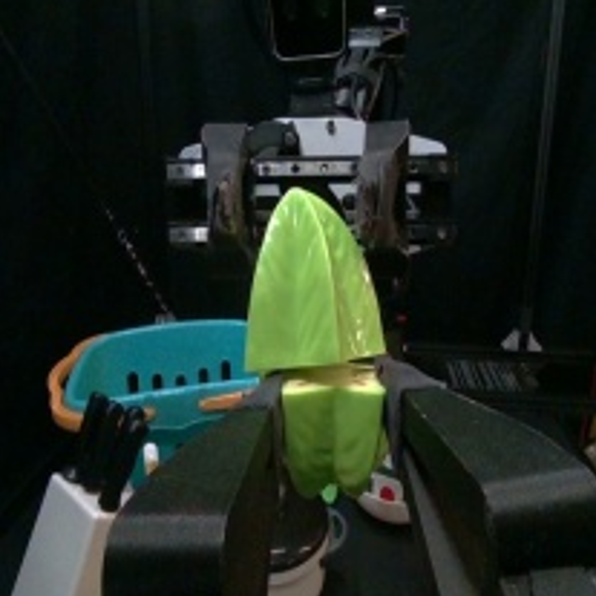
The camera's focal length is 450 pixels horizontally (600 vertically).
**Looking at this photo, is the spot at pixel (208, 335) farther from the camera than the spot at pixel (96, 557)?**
yes

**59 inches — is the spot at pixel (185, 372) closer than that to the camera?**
yes

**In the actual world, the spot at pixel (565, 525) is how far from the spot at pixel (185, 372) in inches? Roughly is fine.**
Close to 25 inches.

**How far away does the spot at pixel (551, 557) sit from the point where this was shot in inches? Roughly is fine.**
Its depth is about 3 inches.

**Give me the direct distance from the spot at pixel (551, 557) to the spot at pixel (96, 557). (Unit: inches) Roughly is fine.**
approx 14 inches

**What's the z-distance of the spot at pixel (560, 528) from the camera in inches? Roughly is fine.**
The camera is 3 inches from the spot at pixel (560, 528).

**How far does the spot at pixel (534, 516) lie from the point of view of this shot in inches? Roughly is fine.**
It's roughly 3 inches from the lens.

